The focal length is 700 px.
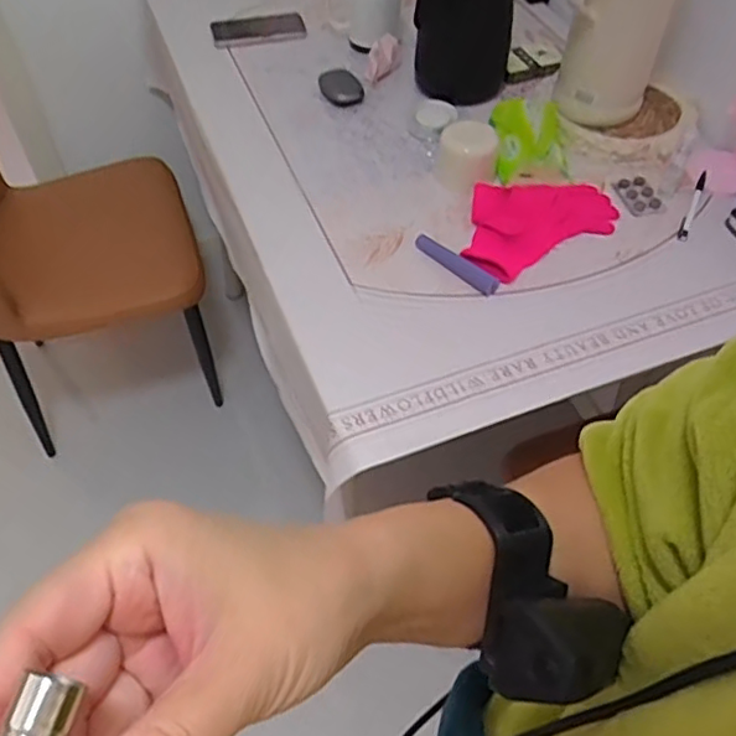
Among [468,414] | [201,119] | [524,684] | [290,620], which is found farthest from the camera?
[201,119]

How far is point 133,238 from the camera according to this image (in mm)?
1290

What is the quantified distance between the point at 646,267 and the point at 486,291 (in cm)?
20.9

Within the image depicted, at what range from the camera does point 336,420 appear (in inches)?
29.03

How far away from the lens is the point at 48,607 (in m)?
0.178

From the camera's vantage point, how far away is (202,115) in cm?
108.0

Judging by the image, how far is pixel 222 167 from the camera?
1005 millimetres

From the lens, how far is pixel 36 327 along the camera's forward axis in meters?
1.253

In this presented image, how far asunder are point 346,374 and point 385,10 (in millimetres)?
660

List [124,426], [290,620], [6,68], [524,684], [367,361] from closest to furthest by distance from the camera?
[290,620] → [524,684] → [367,361] → [6,68] → [124,426]

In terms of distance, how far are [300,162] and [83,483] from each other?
99.9cm

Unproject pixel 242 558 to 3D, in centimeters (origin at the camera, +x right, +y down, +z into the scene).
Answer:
(-3.6, 5.5, 20.2)

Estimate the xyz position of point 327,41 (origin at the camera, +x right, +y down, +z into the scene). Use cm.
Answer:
(-7.0, -56.6, 120.6)

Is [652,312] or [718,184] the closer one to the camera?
[652,312]

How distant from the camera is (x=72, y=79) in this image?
145.7 centimetres

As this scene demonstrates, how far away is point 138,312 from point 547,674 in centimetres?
120.3

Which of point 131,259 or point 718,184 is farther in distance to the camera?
point 131,259

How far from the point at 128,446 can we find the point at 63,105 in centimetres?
78.3

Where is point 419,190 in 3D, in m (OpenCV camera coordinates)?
(0.073, -0.253, 0.990)

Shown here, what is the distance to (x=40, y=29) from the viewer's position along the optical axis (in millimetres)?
1369

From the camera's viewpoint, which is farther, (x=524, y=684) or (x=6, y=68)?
(x=6, y=68)

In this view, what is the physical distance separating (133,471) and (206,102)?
3.111 feet

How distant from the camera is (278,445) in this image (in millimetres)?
1854
